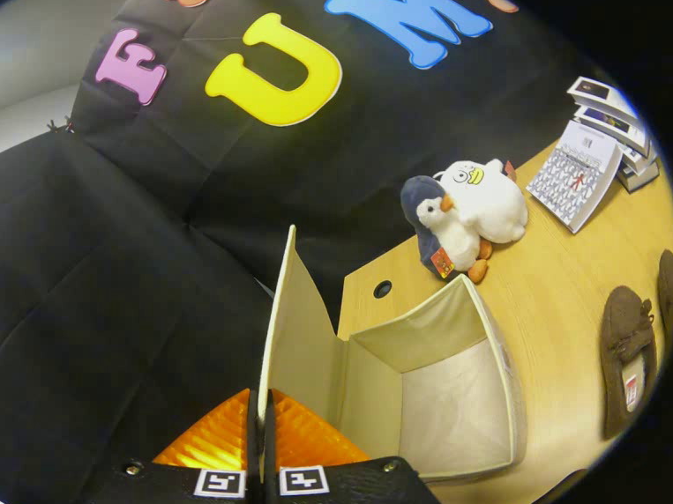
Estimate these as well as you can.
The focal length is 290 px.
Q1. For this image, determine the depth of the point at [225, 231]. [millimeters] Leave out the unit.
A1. 889

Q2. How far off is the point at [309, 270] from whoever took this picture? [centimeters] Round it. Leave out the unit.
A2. 96

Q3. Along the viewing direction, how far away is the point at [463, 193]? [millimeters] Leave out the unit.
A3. 498

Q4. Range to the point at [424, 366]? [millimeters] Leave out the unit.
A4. 416

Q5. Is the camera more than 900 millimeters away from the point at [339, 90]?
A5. No.

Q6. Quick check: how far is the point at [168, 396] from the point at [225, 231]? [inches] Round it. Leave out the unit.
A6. 24

